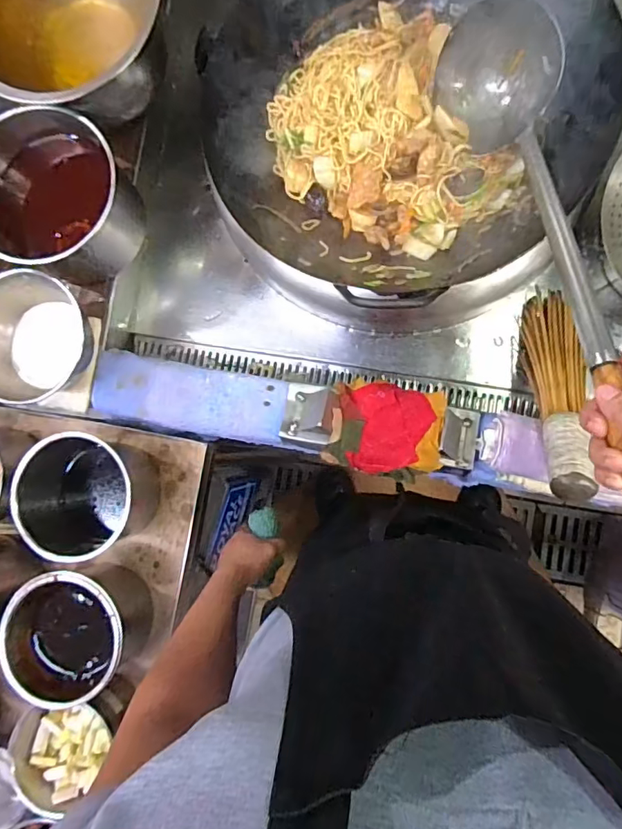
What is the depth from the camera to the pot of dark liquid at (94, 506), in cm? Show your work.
Edge pixels: (9, 497), (160, 497)
Physical span parallel to the image plane ~ 20.6 cm
Span in the image = 160 - 9 = 151 px
Focal length ~ 500 px
Distance from the camera = focal length * physical span / span in the image = 500 * 20.6 / 151 = 68.2 cm
